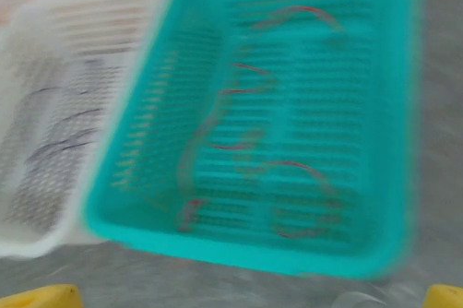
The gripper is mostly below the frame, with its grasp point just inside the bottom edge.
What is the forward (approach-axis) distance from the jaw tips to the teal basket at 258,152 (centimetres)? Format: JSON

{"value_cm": 30.0}

